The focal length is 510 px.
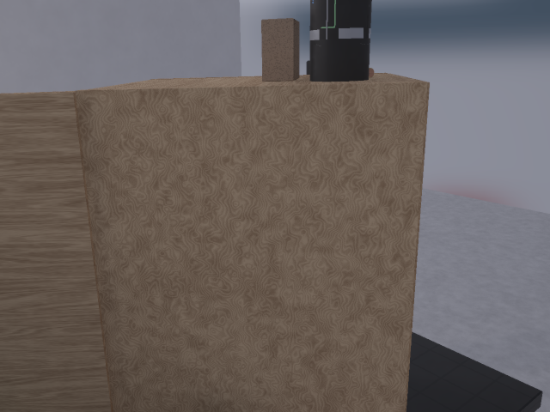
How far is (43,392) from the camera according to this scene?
0.543m

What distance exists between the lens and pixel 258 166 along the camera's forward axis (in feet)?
1.561

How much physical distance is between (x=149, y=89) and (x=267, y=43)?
0.144 metres

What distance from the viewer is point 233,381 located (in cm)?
54.4

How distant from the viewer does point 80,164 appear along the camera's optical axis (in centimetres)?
47.9

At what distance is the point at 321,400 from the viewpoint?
0.543m

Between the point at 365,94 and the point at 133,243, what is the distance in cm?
26.5

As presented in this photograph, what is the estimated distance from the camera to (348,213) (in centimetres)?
48.3

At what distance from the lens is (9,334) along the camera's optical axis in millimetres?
520

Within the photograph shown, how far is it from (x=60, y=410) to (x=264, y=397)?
8.95 inches

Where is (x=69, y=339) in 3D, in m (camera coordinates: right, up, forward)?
(-0.219, -0.142, 0.529)

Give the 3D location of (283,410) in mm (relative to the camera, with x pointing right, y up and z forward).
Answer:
(8, -220, 550)

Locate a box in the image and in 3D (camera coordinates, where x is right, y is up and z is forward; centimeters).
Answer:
(280, 49), at (0.6, 16.4, 53.4)

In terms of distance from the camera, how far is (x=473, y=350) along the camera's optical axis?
8.308 ft

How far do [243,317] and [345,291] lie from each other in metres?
0.107
